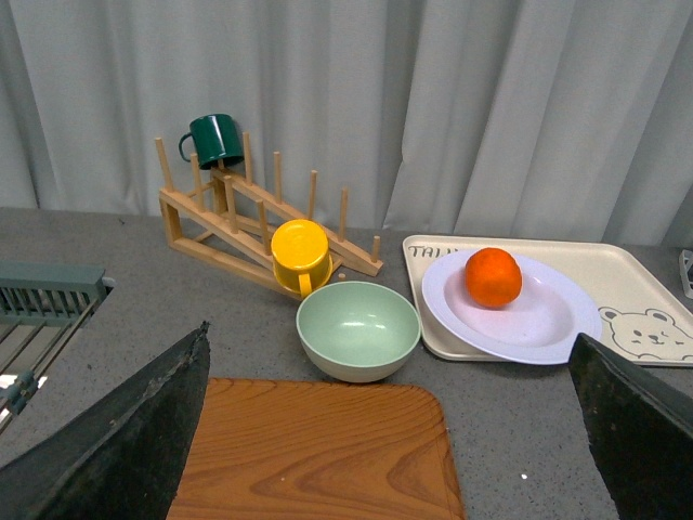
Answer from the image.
> Before I do anything, I need to know how wide the orange is. [metres]
0.071 m.
> Checking: how far is the plate at (535, 330) from the orange at (492, 271) (metres)?
0.096 m.
